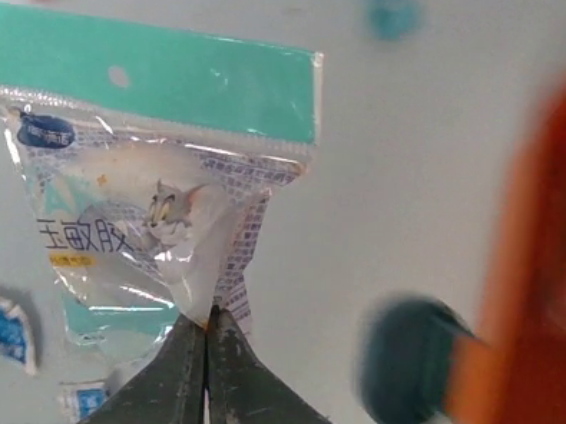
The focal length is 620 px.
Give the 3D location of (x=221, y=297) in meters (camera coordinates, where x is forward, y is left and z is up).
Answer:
(0.133, 0.014, -0.019)

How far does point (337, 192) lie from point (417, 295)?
2.74 inches

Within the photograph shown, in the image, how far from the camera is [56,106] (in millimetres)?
119

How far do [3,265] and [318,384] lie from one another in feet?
0.728

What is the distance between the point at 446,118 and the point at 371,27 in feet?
0.207

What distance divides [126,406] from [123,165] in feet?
0.180

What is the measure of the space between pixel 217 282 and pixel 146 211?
21 mm

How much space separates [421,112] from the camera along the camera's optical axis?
13.27 inches

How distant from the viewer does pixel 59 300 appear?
1.260 ft

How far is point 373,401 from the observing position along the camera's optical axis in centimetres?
21.2

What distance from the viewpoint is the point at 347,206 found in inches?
13.54

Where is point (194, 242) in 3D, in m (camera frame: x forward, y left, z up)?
(0.127, 0.019, -0.006)

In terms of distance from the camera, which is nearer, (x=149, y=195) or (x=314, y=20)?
(x=149, y=195)

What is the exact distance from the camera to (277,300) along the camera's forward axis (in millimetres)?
351

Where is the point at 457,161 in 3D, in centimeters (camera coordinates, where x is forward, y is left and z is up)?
(33.2, -8.9, 2.6)

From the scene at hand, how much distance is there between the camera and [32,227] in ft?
1.279

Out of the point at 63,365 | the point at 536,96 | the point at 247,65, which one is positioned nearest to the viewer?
the point at 247,65

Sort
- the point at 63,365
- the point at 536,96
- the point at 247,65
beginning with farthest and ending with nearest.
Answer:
the point at 63,365
the point at 536,96
the point at 247,65

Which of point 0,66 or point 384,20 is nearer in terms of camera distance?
point 0,66

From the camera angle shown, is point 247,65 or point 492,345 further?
point 492,345

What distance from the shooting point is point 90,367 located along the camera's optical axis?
376 mm

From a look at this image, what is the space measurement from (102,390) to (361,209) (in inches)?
7.62

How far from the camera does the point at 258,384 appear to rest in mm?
93
